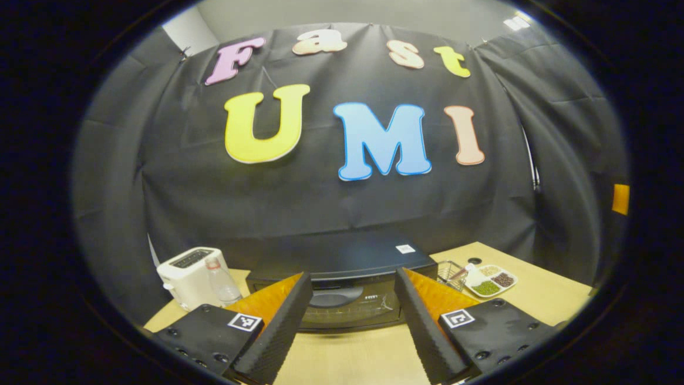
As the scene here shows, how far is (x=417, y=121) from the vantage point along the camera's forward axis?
694 millimetres

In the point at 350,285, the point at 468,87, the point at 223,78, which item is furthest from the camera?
the point at 468,87

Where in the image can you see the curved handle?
[337,297]

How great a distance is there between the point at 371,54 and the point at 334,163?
64.0 cm

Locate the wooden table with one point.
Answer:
[535,291]

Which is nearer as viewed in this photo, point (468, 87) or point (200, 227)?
point (200, 227)

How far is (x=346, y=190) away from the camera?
2.229ft

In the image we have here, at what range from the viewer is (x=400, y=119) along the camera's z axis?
2.247 feet

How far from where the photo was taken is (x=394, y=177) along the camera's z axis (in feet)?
2.28

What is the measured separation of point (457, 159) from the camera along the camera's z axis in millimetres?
722

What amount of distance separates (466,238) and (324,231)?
2.272 ft

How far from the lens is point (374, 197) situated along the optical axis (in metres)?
0.69

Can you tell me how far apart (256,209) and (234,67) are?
31.47 inches

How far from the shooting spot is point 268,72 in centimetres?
62.4

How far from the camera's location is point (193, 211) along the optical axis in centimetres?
60.7

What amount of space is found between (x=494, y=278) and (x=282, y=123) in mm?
919

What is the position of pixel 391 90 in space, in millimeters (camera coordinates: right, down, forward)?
(211, -500, 675)

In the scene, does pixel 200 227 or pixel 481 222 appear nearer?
pixel 200 227

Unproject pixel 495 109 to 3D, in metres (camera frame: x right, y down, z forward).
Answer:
(0.875, -0.539, 0.698)
